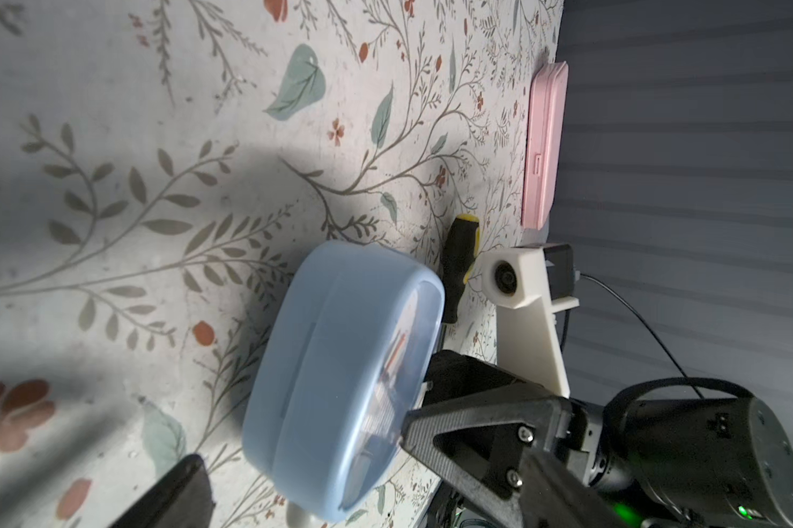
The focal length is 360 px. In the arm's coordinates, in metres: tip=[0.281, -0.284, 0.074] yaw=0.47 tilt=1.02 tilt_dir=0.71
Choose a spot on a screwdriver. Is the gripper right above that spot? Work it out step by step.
Screwdriver: at (464, 232)
Going straight down, the gripper lands at: (298, 438)
Gap right in the image ≈ 0.198 m
Gap up in the image ≈ 0.027 m
Image right, in the arm's axes = (cos(yaw), sin(yaw)) = (cos(0.47), sin(0.47)) = (0.892, 0.453)
Image up, in the arm's axes = (-sin(yaw), cos(yaw)) = (-0.453, 0.892)
Move = gap right × image right + gap up × image up = 0.198 × (0.892, 0.453) + 0.027 × (-0.453, 0.892) = (0.164, 0.114) m
New position = tip + move = (0.281, -0.284) + (0.164, 0.114) = (0.445, -0.170) m
Distance to move = √(0.164² + 0.114²) = 0.200 m
Lined up (within 0.02 m)? 0.200 ≥ 0.02, so no
